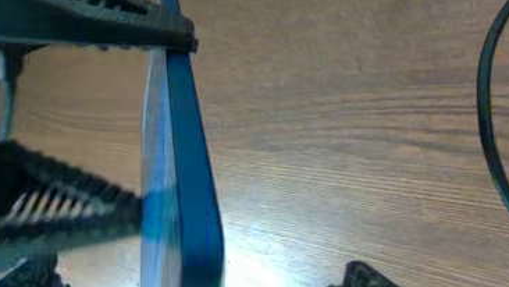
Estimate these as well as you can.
With respect to the fingers, the charger at <487, 130> is located on the right.
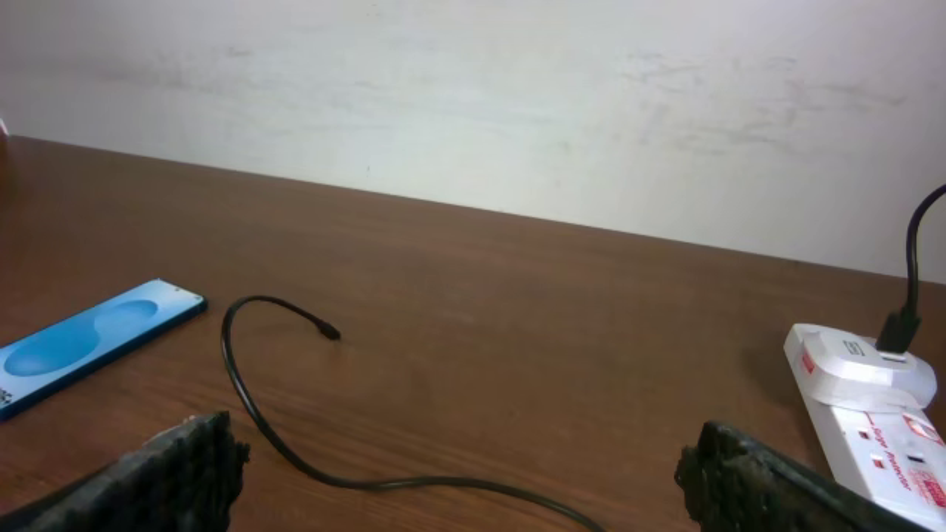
With respect to the fingers, the socket at <871, 407> is located on the right.
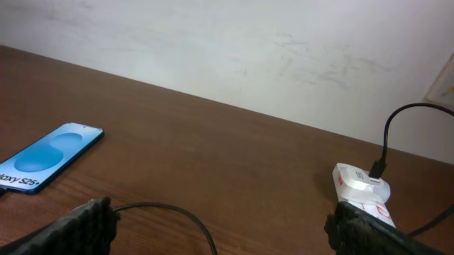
With respect to the fingers, the socket at <362, 185> is located on the right.
